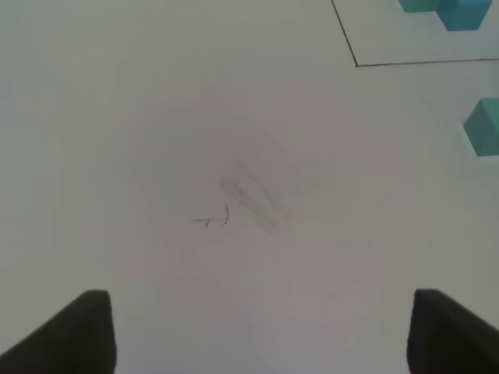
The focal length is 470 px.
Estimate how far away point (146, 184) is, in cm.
43.7
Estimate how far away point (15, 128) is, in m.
0.464
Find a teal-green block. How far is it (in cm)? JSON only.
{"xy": [485, 124], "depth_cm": 47.9}
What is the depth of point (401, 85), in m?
0.542
